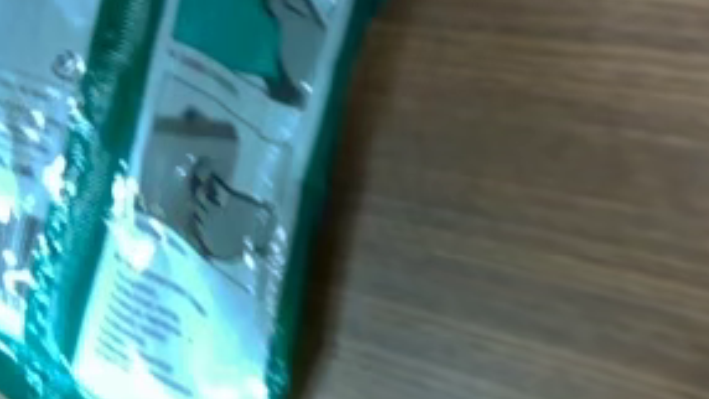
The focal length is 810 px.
Prompt: In this picture, how far from the camera is the packet seen at (162, 130)? (in cm) Roughly is fine. Number only.
Response: 21

Prompt: In this picture, how far from the camera is pixel (147, 254)? (in cm) Roughly is fine. Number only.
Response: 21

Prompt: In this picture, how far from the camera is pixel (343, 216)? (in cm) Roughly is fine. Number only.
Response: 19

Prompt: In this picture, how far from the camera is pixel (675, 353)? (in cm) Roughly is fine. Number only.
Response: 16

